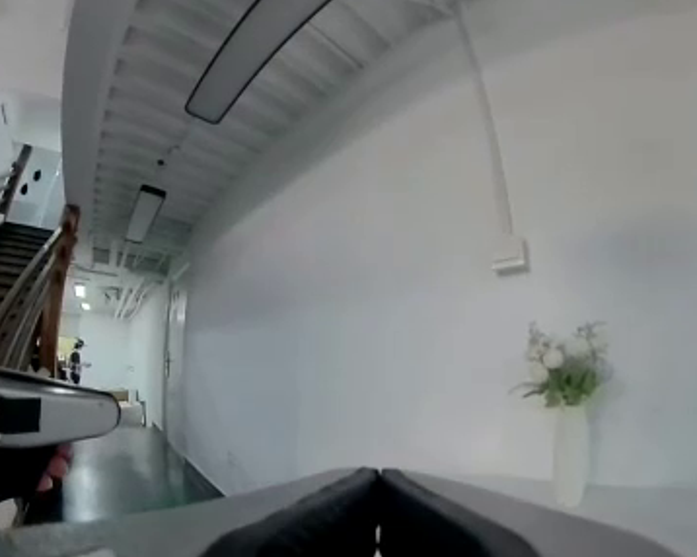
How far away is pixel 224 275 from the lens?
7.020ft

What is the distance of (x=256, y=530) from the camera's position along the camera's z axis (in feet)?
0.185

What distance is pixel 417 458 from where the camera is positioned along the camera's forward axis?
0.755 metres

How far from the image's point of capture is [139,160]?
214.7cm

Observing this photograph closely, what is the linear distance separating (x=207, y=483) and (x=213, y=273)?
1705 millimetres

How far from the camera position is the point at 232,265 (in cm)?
205.7

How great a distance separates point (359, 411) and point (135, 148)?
248.3 centimetres

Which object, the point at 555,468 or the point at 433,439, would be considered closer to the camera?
the point at 555,468

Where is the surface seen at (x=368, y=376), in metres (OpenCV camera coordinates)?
(0.067, 0.334, 0.964)

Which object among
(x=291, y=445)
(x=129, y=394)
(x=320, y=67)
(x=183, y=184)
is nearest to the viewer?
(x=291, y=445)

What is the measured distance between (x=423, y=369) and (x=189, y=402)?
97.50 inches

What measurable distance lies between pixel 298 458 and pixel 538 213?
1.298 m

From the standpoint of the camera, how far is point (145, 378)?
14.159ft

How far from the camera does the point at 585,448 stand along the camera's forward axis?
15.46 inches

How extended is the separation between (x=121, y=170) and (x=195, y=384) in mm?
1950

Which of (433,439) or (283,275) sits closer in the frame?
(433,439)

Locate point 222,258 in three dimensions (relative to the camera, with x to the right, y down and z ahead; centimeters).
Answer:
(-97.4, -17.4, 225.0)

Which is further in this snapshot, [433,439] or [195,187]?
[195,187]

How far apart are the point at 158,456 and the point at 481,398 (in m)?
3.447

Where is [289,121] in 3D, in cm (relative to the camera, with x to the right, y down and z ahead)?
(-39.8, -103.5, 187.9)

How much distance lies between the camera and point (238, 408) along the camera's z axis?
1644 mm

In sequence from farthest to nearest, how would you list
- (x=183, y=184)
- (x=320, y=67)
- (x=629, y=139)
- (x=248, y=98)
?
(x=183, y=184) → (x=248, y=98) → (x=320, y=67) → (x=629, y=139)

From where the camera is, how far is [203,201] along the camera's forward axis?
9.162ft
